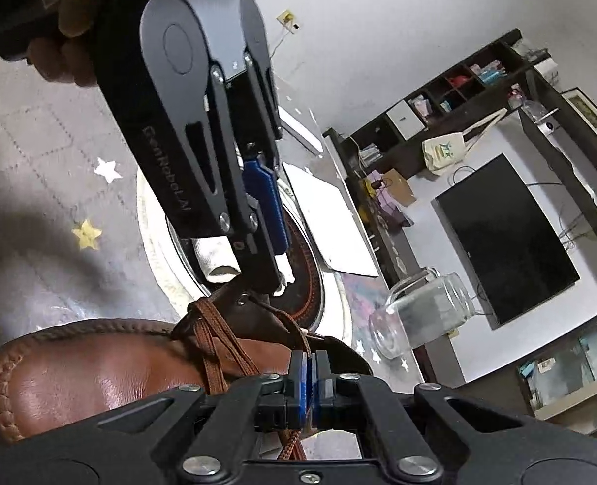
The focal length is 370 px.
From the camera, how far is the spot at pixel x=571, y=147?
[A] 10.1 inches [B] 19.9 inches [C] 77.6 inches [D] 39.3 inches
[C]
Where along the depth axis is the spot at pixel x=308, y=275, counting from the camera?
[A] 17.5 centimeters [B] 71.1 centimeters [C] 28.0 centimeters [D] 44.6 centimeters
[D]
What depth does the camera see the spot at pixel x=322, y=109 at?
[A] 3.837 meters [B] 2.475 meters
[B]
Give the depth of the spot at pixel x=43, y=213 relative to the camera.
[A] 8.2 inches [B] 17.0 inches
[A]
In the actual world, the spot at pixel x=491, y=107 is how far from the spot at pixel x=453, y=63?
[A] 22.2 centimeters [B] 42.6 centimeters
[B]
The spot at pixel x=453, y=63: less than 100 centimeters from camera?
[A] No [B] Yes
[A]
